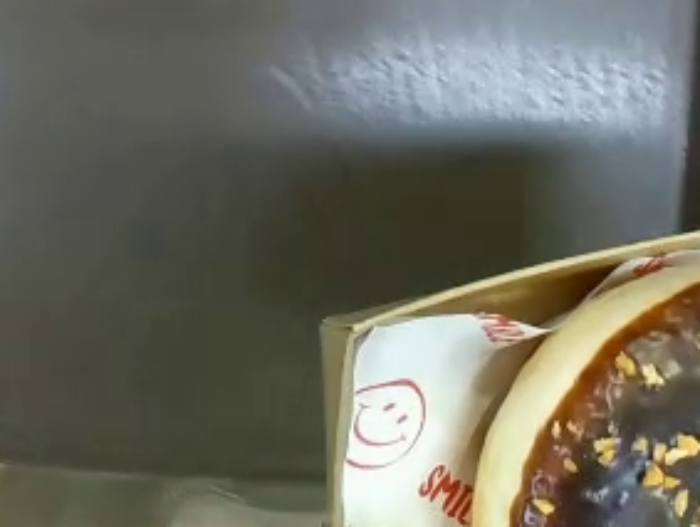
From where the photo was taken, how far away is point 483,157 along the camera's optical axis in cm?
27.8

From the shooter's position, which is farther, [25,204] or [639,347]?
[25,204]

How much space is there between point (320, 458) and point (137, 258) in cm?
9.2

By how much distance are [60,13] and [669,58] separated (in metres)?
0.194

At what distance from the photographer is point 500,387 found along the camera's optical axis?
160 mm

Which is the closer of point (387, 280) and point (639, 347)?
point (639, 347)

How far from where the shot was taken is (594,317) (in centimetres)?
15.3

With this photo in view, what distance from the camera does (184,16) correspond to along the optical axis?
0.266 meters

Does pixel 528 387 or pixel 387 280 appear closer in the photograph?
pixel 528 387

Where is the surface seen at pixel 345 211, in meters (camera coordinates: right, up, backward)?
(-0.002, 0.016, -0.281)

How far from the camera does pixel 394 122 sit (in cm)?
27.4

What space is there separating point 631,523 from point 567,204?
0.492 ft

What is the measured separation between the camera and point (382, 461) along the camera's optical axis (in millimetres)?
154

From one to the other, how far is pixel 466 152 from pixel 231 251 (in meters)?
0.081

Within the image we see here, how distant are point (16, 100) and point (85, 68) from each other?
0.084 feet

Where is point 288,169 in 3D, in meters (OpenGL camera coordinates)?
(-0.019, 0.029, -0.278)

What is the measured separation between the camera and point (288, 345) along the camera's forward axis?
29.1cm

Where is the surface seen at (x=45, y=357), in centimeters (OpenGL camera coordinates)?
(-10.4, -3.1, -29.2)

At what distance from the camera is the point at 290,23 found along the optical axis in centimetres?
26.7

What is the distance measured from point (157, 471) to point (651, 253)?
20.2cm

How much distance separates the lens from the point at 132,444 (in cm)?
30.0
